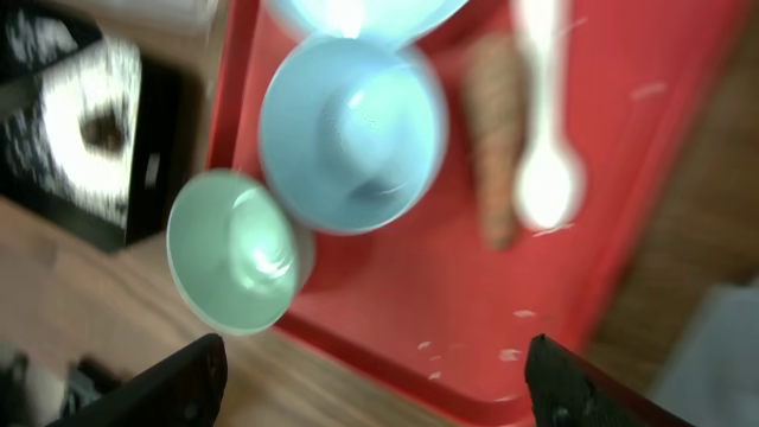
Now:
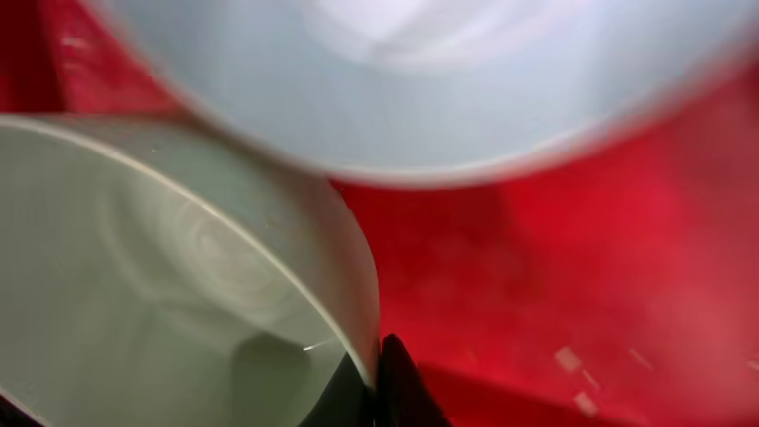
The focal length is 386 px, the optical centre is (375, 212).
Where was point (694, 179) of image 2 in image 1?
[462, 255]
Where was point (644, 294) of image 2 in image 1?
[453, 309]
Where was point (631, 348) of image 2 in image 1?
[452, 340]
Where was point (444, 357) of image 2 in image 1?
[367, 342]
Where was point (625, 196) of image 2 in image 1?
[439, 260]
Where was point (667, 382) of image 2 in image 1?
[470, 363]
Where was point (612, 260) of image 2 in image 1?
[438, 290]
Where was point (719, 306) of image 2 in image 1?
[483, 318]
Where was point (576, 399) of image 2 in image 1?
[431, 373]
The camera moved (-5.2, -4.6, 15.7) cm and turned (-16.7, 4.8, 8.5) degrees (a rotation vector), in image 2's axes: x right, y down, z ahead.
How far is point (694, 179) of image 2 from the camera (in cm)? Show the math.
Same point in image 1: (462, 255)
Lens distortion: small
Corrected for the turn = (462, 255) rotated by (16.7, -4.8, -8.5) degrees = (426, 131)
Shift in x = 426 - 694 = -268 px
Pixels from centre = 426 - 375 = 51 px
Depth = (focal length · move right - pixels from centre · move ahead) / shift = (386 · (-5.2) - 51 · 15.7) / (-268) = (-2007.2 - 800.7) / (-268) = -2807.9 / (-268) = 10.5 cm
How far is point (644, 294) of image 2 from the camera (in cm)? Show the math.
Same point in image 1: (453, 309)
Lens distortion: small
Corrected for the turn = (453, 309) rotated by (16.7, -4.8, -8.5) degrees = (423, 185)
Shift in x = 423 - 644 = -221 px
Pixels from centre = 423 - 375 = 48 px
Depth = (focal length · move right - pixels from centre · move ahead) / shift = (386 · (-5.2) - 48 · 15.7) / (-221) = (-2007.2 - 753.6) / (-221) = -2760.8 / (-221) = 12.5 cm
